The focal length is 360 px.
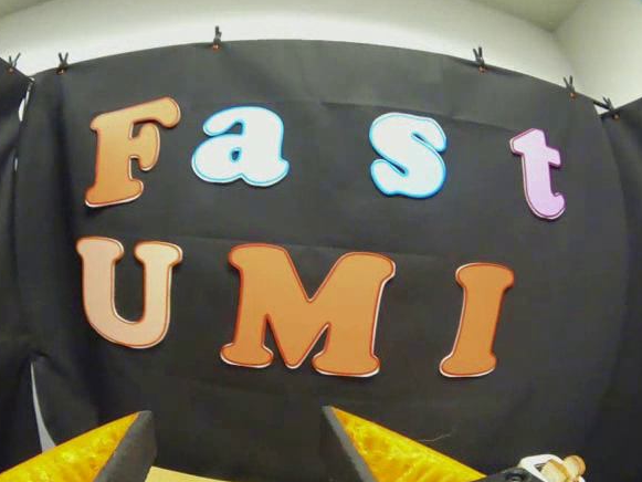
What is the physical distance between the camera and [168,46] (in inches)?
33.60

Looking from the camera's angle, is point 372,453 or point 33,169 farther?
point 33,169

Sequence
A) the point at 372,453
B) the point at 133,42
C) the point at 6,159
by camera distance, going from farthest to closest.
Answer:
1. the point at 133,42
2. the point at 6,159
3. the point at 372,453

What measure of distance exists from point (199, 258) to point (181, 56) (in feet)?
2.236

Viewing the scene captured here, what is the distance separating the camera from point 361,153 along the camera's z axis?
2.655ft

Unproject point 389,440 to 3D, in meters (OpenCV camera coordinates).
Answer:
(0.031, 0.082, 0.112)

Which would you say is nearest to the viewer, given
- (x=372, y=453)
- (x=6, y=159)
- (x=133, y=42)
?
(x=372, y=453)

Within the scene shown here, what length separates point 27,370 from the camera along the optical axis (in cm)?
72.1

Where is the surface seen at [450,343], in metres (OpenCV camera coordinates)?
(0.315, 0.257, 0.761)

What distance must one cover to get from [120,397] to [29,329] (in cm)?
38.7

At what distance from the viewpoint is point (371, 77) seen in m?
0.841

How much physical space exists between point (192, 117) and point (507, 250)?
87.3cm

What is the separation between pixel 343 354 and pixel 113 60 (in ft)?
3.839

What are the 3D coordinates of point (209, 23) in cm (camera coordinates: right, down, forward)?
(-28.8, -78.5, 87.5)

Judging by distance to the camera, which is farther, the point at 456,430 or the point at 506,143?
the point at 506,143

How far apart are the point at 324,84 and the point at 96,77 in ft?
2.308

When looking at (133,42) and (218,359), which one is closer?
(218,359)

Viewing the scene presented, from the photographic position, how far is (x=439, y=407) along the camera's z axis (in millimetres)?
742

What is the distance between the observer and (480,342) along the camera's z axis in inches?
29.92

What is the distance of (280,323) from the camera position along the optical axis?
0.746 m

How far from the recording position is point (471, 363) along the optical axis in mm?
754

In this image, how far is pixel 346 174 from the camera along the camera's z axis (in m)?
0.801

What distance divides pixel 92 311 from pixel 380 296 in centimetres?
73.7
